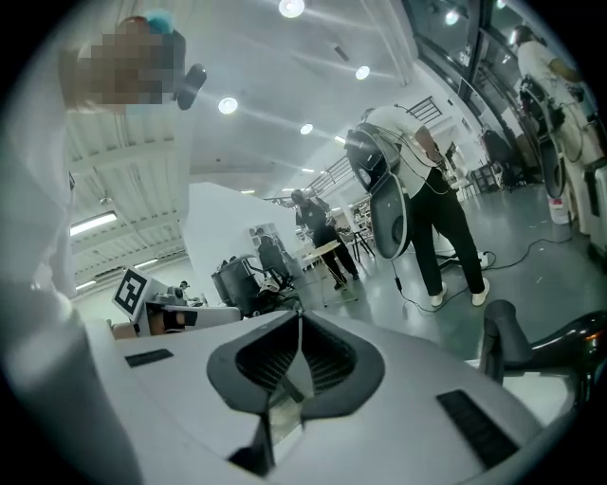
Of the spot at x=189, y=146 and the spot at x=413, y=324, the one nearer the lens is the spot at x=413, y=324.
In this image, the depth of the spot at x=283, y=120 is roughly 14.2 ft.
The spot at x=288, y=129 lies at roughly 15.8 ft from the camera.
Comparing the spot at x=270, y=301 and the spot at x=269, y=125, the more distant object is the spot at x=269, y=125.
